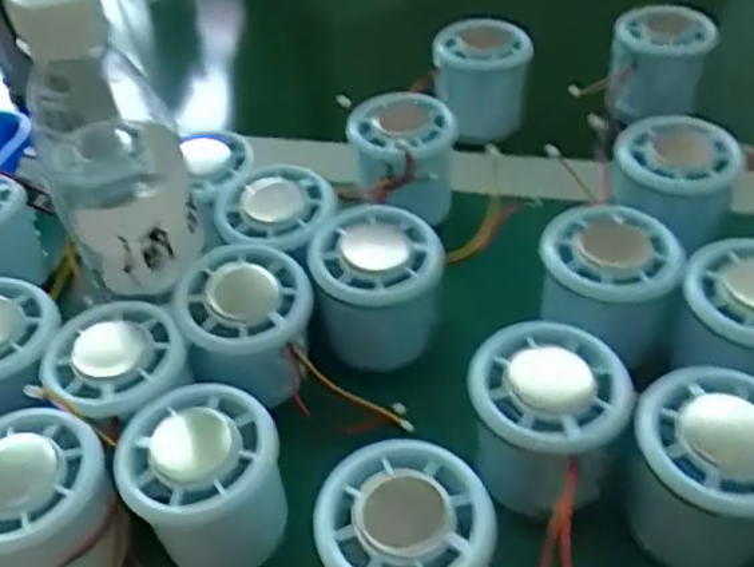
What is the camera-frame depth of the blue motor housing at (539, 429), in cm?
29.8
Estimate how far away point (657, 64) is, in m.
0.46
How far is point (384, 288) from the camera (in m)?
0.32
